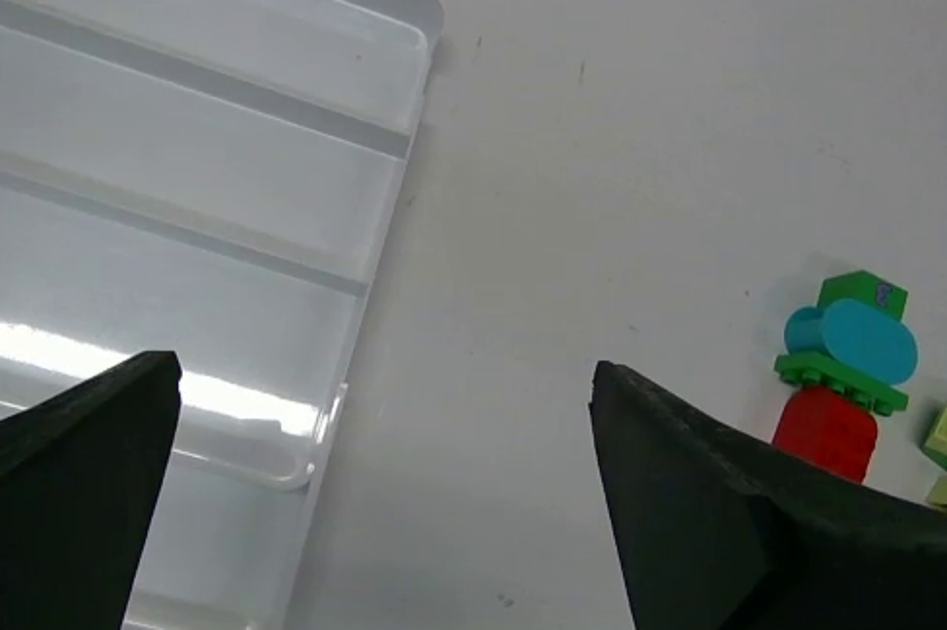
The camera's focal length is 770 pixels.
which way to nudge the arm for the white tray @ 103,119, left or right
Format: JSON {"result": "left"}
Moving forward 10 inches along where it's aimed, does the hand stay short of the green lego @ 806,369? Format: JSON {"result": false}
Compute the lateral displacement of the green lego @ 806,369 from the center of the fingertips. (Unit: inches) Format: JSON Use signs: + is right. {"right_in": 8.8}
